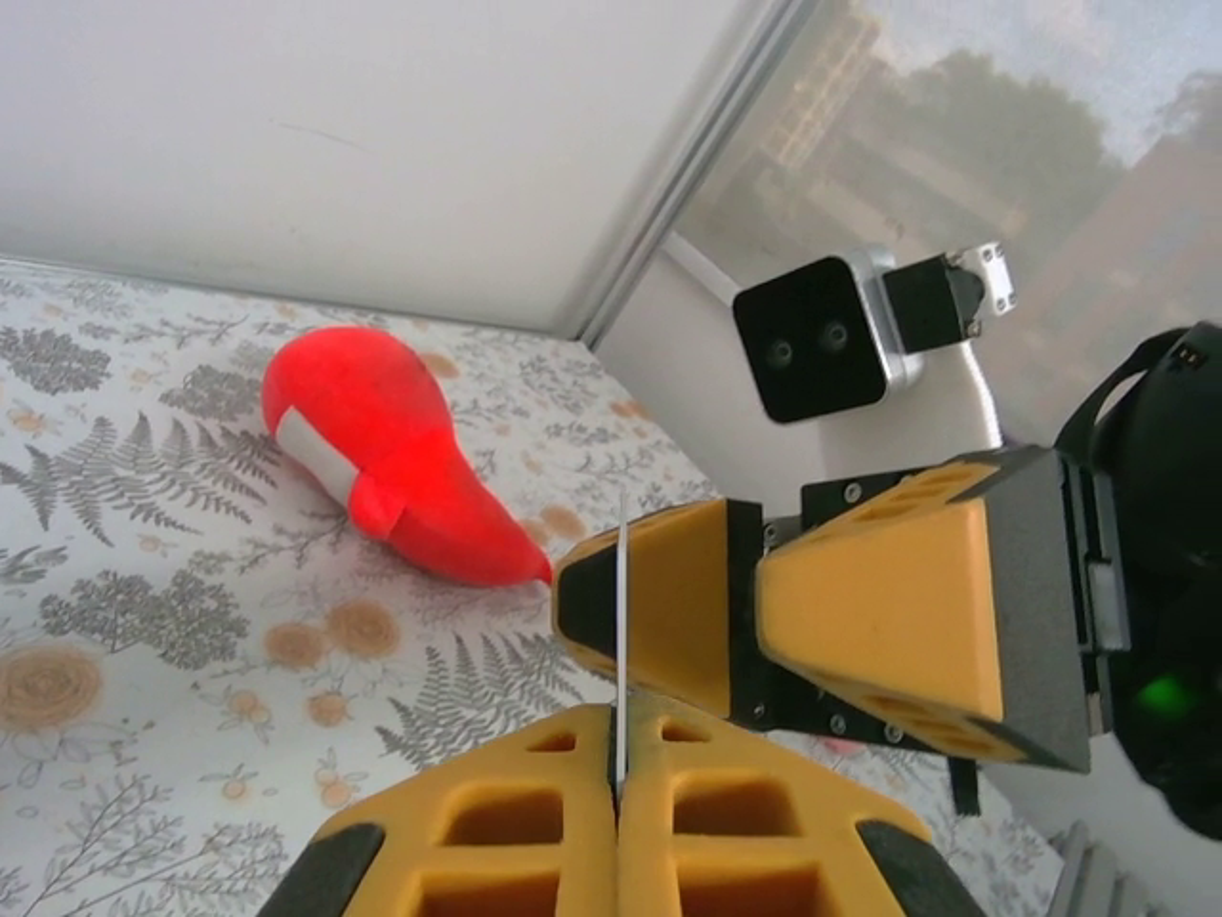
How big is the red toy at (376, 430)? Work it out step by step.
Real size ≈ 20.0 cm
Edges: (292, 342), (520, 581)
Size in pixels = √((520 - 292)² + (581 - 342)²) = 330 px
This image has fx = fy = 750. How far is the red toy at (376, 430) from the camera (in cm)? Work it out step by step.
Depth = focal length × real size / size in pixels = 750 × 20.0 / 330 = 45.5 cm
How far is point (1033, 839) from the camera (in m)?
0.613
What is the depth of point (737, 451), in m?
0.915
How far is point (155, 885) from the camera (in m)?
0.274
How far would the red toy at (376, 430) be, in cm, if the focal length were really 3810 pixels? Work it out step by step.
Depth = focal length × real size / size in pixels = 3810 × 20.0 / 330 = 230.9 cm
